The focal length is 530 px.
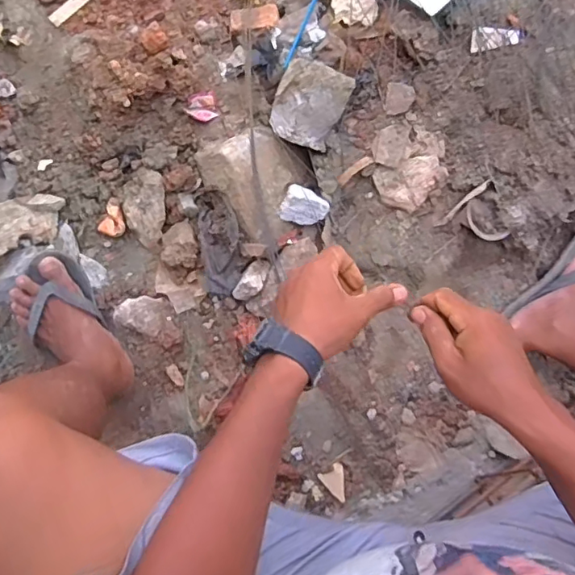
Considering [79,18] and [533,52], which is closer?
[533,52]

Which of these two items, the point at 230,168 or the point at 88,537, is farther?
the point at 230,168

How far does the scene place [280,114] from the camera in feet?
2.852

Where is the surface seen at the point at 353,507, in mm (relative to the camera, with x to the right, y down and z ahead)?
(107, 355, 968)

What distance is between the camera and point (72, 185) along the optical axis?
87.5 centimetres

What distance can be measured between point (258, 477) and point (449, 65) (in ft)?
2.284

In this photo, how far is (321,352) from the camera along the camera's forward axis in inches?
19.21

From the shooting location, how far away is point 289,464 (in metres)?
0.939

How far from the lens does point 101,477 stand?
0.447 meters

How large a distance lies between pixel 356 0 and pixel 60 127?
56.1cm

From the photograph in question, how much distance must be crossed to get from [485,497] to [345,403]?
25.9 centimetres

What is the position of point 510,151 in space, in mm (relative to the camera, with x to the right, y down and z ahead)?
(346, -216, 826)

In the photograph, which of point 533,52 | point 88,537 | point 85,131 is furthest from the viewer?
point 85,131

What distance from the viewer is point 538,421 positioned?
1.574 ft

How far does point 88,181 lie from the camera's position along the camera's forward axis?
2.868 feet

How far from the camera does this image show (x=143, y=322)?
2.960 feet

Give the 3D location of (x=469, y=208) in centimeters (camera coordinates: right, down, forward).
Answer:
(29.2, -13.2, 86.6)

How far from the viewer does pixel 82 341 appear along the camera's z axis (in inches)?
31.61

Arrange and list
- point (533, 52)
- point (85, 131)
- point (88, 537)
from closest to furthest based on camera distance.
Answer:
1. point (88, 537)
2. point (533, 52)
3. point (85, 131)

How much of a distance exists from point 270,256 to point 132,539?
1.716ft

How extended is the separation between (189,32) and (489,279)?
0.686 metres

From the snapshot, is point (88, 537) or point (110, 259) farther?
point (110, 259)

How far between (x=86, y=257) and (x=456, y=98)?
0.660m
